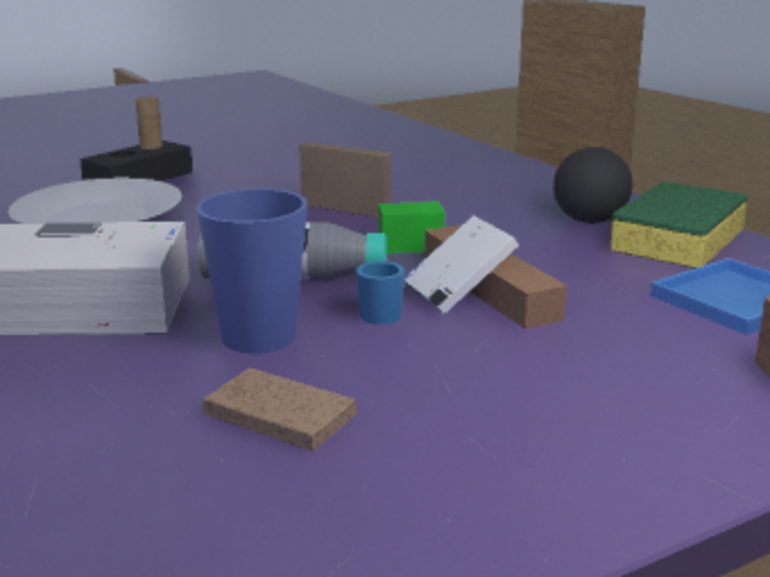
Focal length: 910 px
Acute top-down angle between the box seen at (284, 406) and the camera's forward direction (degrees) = 61
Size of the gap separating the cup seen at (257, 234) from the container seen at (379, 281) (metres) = 0.042
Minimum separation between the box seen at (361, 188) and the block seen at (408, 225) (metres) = 0.056
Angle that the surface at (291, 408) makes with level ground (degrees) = 0
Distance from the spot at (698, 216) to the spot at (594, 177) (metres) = 0.090
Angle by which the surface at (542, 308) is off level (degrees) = 90
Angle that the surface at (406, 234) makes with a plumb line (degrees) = 0
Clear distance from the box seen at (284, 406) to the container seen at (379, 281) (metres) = 0.107
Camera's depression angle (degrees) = 23
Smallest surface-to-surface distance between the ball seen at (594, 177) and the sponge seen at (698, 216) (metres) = 0.010
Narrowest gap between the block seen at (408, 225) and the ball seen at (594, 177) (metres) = 0.109
